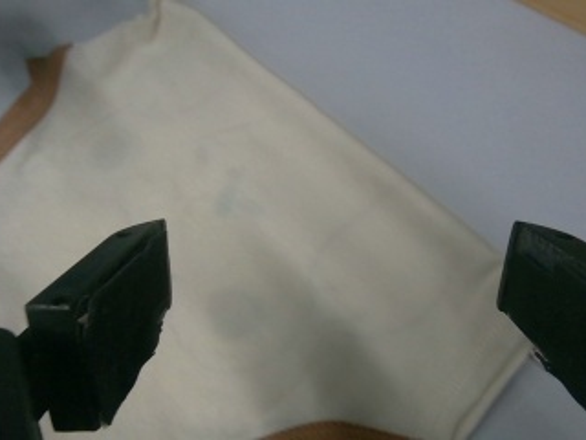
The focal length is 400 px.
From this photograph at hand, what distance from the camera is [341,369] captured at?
0.486 feet

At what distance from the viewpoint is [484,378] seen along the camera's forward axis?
143mm

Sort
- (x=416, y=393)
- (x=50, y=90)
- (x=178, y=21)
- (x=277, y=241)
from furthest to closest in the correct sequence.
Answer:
(x=178, y=21) → (x=50, y=90) → (x=277, y=241) → (x=416, y=393)

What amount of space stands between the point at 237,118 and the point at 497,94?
0.449 feet

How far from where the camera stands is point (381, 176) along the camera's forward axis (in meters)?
0.19

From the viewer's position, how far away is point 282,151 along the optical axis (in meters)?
0.20

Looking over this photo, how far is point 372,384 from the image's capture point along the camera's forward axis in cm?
14.5

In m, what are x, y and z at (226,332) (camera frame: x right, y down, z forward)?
(-0.027, 0.045, 0.158)

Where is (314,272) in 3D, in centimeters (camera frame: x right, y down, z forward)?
(0.9, 2.2, 16.8)

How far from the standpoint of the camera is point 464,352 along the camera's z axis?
0.15 meters

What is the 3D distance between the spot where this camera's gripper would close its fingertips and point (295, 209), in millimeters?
72

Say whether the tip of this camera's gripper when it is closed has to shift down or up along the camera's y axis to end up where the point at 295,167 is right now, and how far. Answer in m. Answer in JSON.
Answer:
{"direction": "up", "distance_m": 0.032}

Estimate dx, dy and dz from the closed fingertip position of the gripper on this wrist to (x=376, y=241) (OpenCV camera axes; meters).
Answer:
(0.027, 0.003, 0.059)

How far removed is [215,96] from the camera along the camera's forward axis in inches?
8.76

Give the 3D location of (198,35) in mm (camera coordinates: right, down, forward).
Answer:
(-59, -116, 250)

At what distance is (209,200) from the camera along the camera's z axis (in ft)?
0.62

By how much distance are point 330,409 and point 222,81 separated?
0.587 feet

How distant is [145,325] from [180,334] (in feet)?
0.28

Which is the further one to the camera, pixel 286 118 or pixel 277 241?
pixel 286 118

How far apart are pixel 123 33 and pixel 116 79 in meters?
0.04

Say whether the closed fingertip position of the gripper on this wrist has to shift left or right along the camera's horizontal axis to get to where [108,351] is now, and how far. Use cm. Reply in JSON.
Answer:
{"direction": "left", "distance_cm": 4.1}

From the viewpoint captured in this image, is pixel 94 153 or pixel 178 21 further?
pixel 178 21

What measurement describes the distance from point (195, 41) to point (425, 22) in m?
0.14

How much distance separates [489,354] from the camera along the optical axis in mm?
146

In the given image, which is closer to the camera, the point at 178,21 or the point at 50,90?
the point at 50,90

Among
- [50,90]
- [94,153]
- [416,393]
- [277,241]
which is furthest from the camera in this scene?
[50,90]

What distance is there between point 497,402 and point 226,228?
0.13 m
